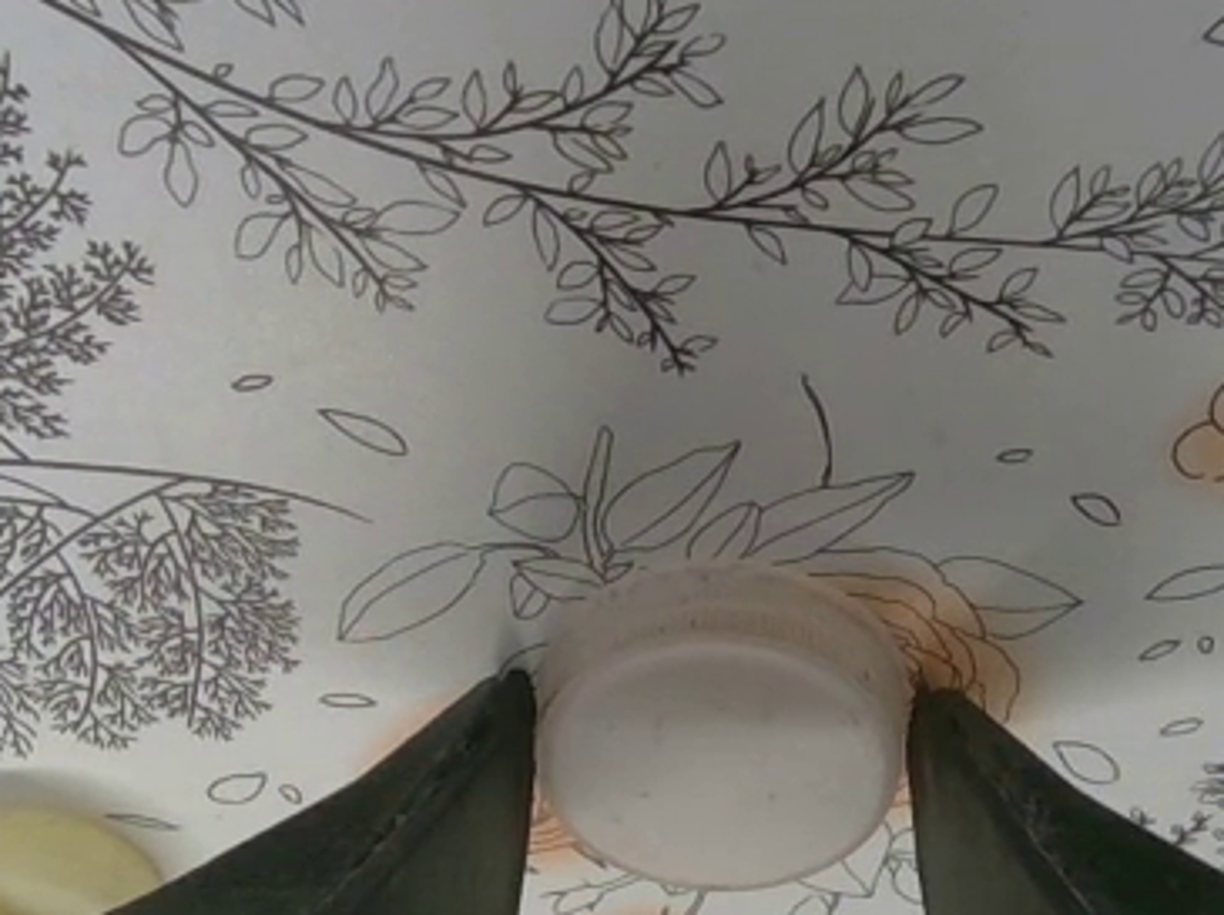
| shallower of the pale yellow cap at (8, 886) and the white cap at (729, 752) | white cap |
| the white cap at (729, 752) width estimate (mm) | 39 |
